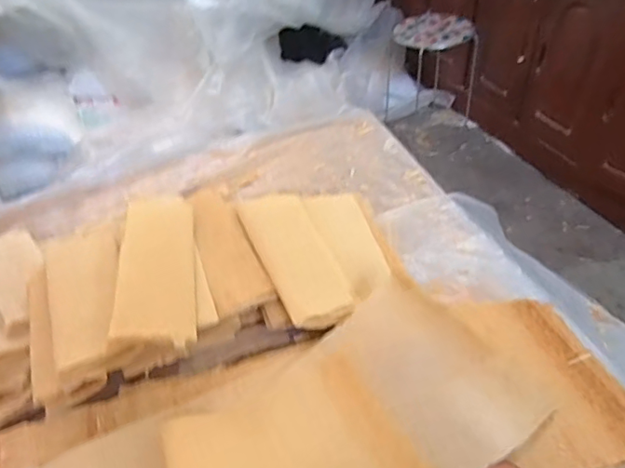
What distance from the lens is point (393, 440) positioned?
1.885 feet

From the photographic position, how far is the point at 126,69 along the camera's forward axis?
2.063 metres

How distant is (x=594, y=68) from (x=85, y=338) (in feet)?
4.995

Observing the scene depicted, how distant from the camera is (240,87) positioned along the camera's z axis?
6.378 feet

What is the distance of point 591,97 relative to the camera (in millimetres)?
1599

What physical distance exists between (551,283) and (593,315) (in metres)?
0.084

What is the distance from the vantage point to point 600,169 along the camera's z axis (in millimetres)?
1588

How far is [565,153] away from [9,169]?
1.867 metres

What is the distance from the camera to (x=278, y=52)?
88.15 inches

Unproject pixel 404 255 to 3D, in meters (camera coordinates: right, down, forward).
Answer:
(0.159, 0.039, 0.921)

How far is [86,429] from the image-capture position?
653 millimetres

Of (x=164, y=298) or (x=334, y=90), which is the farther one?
(x=334, y=90)

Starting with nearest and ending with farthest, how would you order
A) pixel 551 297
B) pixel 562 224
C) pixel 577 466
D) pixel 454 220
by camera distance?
pixel 577 466
pixel 551 297
pixel 454 220
pixel 562 224

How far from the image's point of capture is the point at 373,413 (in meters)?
0.607

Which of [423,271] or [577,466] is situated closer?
[577,466]

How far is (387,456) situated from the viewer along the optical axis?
0.561 m

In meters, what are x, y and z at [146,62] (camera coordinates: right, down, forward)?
(-0.650, -0.665, 2.077)

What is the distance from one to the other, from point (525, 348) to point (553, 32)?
1225 millimetres

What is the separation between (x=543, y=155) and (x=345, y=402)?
1.496 metres

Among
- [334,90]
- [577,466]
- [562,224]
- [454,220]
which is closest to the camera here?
[577,466]

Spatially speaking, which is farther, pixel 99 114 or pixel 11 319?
pixel 99 114

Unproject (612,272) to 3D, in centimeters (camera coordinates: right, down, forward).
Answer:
(82.4, 10.8, 148.0)

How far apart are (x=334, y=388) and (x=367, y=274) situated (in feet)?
0.671
